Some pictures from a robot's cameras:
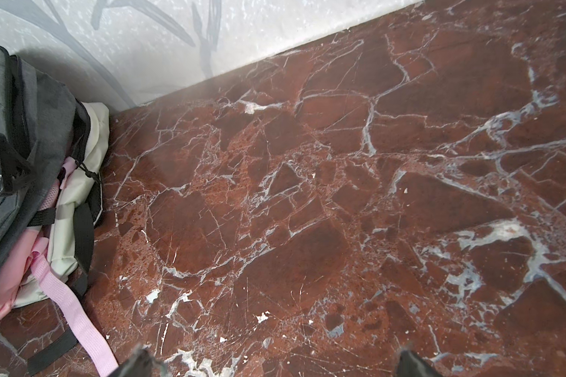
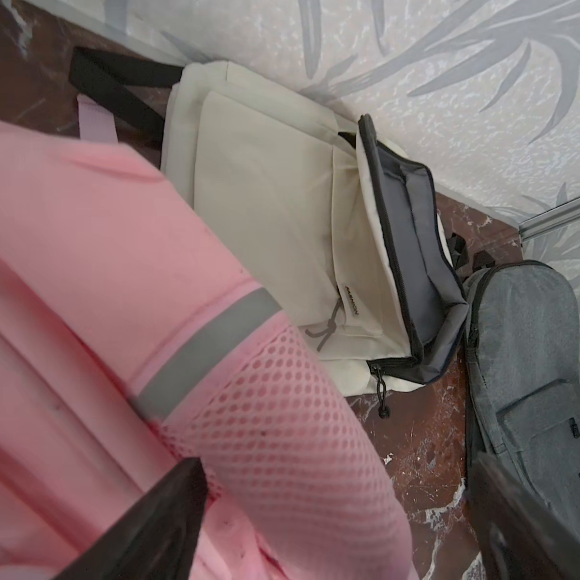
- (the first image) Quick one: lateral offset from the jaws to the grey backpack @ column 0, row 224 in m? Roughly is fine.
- Maybe 0.37 metres to the left.
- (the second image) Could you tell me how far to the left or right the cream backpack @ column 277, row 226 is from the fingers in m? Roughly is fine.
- Looks like 0.06 metres to the left.
